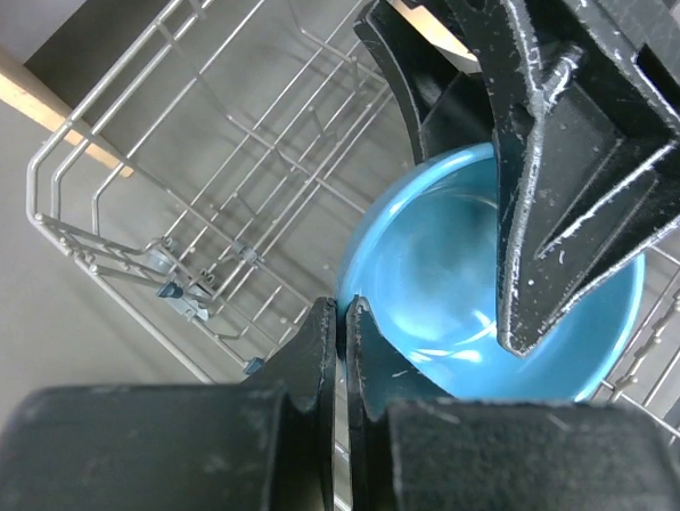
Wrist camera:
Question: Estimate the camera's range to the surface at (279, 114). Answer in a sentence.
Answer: The camera sees the surface at (279, 114) at a depth of 44.0cm.

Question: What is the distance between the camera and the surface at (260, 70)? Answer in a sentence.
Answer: The surface at (260, 70) has a depth from the camera of 45.2cm.

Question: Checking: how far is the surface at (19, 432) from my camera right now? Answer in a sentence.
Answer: The depth of the surface at (19, 432) is 3.3cm.

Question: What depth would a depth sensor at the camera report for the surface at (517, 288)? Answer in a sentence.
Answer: The scene depth at the surface at (517, 288) is 14.0cm.

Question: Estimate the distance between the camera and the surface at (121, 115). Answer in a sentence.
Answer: The camera sees the surface at (121, 115) at a depth of 45.9cm.

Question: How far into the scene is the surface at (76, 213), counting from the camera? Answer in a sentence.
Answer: The photo places the surface at (76, 213) at a depth of 44.3cm.

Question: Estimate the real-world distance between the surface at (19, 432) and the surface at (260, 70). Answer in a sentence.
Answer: The direct distance between the surface at (19, 432) and the surface at (260, 70) works out to 47.0cm.

